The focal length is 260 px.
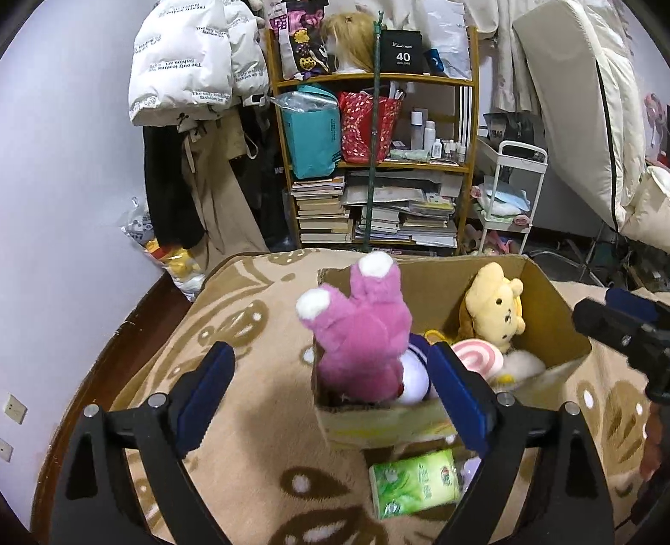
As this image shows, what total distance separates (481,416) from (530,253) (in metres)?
1.315

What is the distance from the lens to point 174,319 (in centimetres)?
102.4

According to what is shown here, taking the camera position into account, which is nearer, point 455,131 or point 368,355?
point 368,355

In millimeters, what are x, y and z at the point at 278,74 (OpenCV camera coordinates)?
(-190, -674, 699)

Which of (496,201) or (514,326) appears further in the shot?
(496,201)

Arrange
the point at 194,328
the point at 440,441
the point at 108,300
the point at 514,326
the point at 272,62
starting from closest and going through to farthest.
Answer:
the point at 440,441 → the point at 514,326 → the point at 194,328 → the point at 272,62 → the point at 108,300

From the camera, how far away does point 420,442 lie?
0.212 metres

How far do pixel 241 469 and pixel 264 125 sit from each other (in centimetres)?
111.8

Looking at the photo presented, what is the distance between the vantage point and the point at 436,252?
3.509 feet

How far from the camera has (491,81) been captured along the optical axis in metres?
0.767

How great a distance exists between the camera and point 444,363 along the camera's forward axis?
9.5 centimetres

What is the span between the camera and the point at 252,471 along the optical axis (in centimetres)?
19.5

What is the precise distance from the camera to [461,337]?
0.271 meters

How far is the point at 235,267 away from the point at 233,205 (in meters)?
0.527

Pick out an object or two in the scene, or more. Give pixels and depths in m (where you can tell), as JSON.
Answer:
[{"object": "cardboard box", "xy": [560, 318]}, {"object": "pink plush", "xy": [361, 330], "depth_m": 0.144}, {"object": "pink-swirl plush", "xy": [476, 356], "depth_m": 0.220}, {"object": "green tissue pack", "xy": [414, 482], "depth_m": 0.160}, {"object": "cluttered bookshelf", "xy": [377, 164], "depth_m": 0.868}, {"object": "yellow dog plush", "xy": [497, 310], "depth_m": 0.234}]

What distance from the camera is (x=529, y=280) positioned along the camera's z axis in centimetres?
24.8

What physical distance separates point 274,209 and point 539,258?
128.6cm

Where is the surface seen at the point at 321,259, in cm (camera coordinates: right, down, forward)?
(-2.5, -2.2, 46.9)
